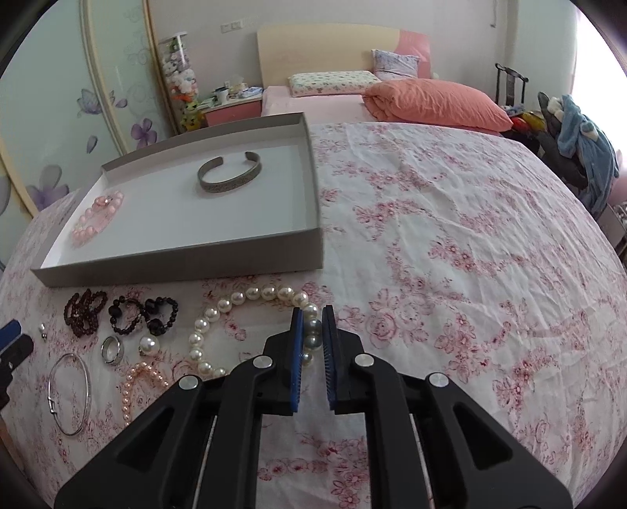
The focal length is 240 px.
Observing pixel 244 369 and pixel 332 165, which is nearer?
pixel 244 369

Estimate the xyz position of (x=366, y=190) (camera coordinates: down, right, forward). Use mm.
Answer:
(-54, 45, 198)

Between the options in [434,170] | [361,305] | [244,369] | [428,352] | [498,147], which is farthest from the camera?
[498,147]

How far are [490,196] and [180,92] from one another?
2122 millimetres

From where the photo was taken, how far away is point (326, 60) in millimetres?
1480

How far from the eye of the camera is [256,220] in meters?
0.18

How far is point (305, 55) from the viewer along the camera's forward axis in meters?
1.44

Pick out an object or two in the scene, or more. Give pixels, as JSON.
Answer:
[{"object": "pearl necklace", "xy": [251, 294]}]

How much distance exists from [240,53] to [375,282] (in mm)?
2165

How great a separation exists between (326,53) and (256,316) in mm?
2099

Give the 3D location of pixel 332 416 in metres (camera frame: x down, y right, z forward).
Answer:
(0.076, 0.009, 0.094)

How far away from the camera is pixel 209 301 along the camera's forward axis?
0.452 ft

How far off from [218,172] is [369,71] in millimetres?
2045

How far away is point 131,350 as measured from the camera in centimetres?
11.5

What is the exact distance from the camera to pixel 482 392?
3.52 inches

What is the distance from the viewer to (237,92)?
1527 millimetres

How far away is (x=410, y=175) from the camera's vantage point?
0.687 feet

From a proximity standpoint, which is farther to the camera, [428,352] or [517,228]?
[517,228]
